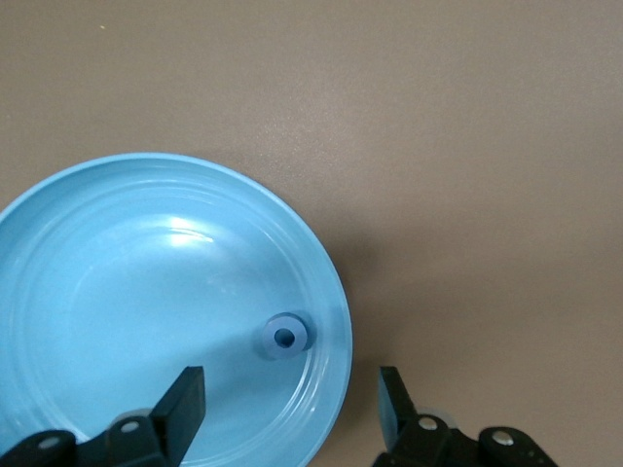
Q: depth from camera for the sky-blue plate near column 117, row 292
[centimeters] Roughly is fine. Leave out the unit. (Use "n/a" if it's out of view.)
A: 20
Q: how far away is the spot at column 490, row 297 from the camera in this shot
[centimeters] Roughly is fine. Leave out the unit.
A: 22
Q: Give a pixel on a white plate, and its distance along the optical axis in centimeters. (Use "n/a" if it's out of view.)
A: n/a
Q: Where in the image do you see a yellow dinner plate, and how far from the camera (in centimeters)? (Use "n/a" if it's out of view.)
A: n/a
